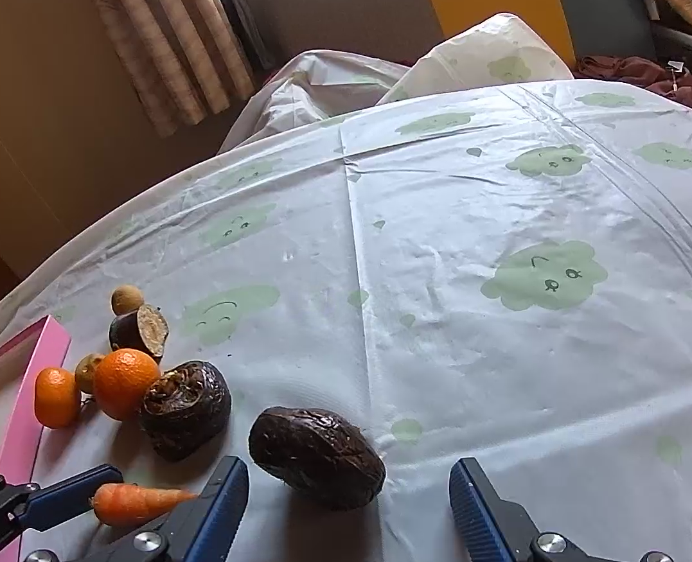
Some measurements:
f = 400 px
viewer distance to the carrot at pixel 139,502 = 128 mm
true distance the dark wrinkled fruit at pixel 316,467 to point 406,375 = 62 mm
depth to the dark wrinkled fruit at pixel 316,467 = 105 mm
